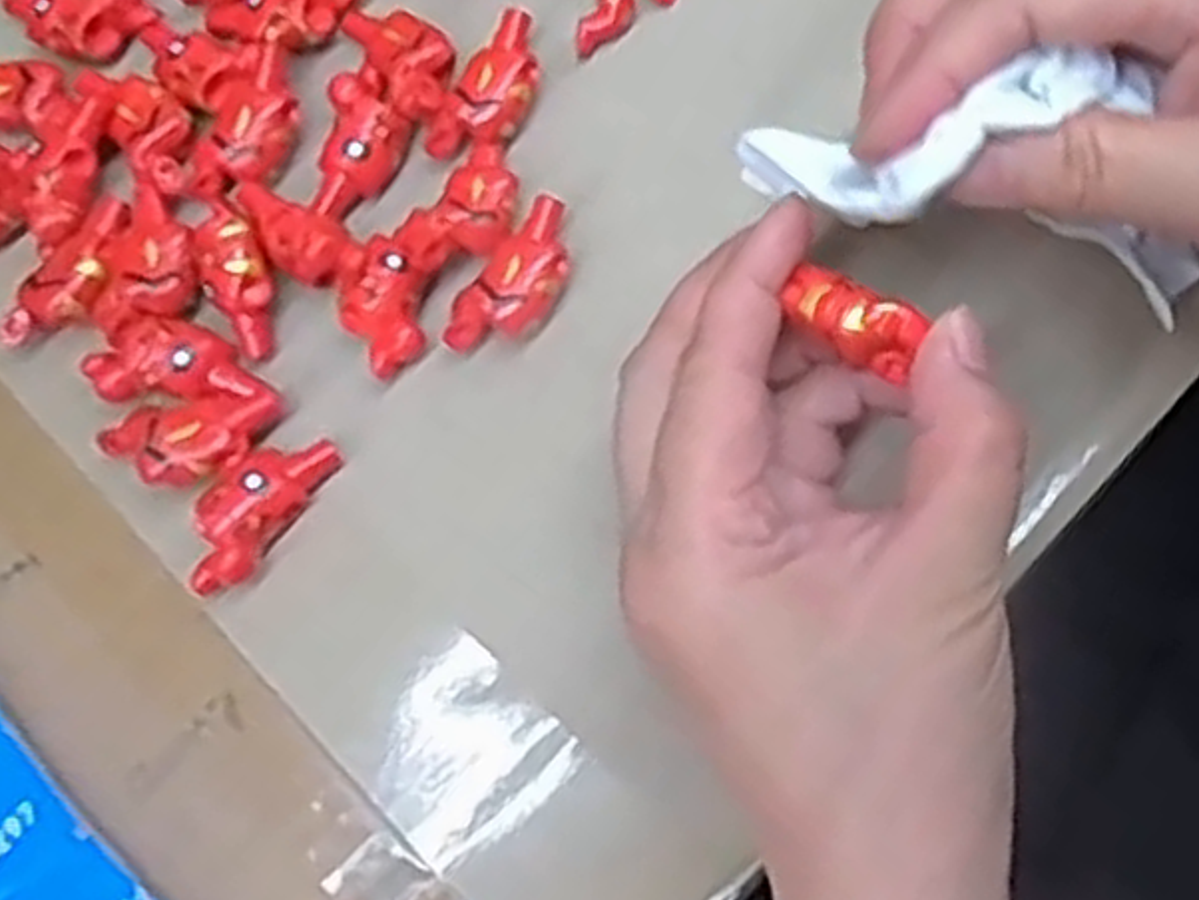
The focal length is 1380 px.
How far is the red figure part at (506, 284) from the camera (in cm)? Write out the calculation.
Edges: (564, 207), (450, 350)
Real size ≈ 4.1 cm
Apparent size = sqrt((564 - 450)^2 + (350 - 207)^2) = 183 px
Depth = focal length * real size / apparent size = 1380 * 4.1 / 183 = 30.9 cm
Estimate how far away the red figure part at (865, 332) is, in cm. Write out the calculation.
Edges: (780, 292), (917, 354)
Real size ≈ 2.9 cm
Apparent size = sqrt((917 - 780)^2 + (354 - 292)^2) = 150 px
Depth = focal length * real size / apparent size = 1380 * 2.9 / 150 = 26.7 cm
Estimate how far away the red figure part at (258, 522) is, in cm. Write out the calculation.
Edges: (326, 441), (200, 597)
Real size ≈ 4.3 cm
Apparent size = sqrt((326 - 200)^2 + (597 - 441)^2) = 201 px
Depth = focal length * real size / apparent size = 1380 * 4.3 / 201 = 29.5 cm
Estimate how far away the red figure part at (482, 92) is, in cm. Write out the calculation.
Edges: (529, 13), (439, 160)
Real size ≈ 4.0 cm
Apparent size = sqrt((529 - 439)^2 + (160 - 13)^2) = 172 px
Depth = focal length * real size / apparent size = 1380 * 4.0 / 172 = 32.1 cm
